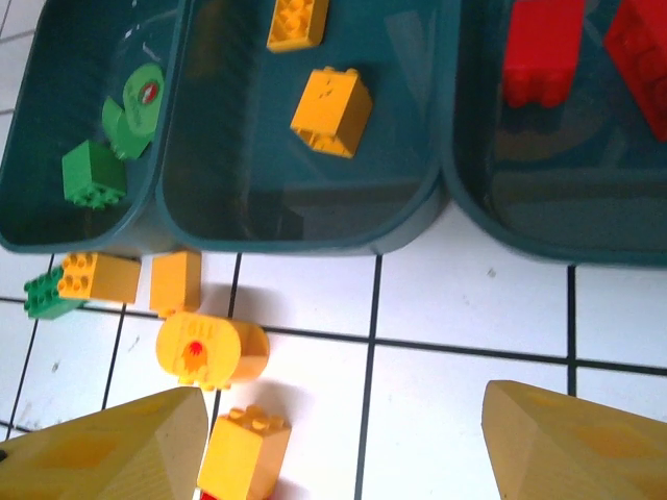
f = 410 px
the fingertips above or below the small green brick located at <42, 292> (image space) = Below
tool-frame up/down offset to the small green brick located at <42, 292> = Down 100 millimeters
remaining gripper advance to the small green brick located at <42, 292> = 209 millimeters
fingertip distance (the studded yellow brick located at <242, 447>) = 148 millimeters
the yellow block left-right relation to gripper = Left
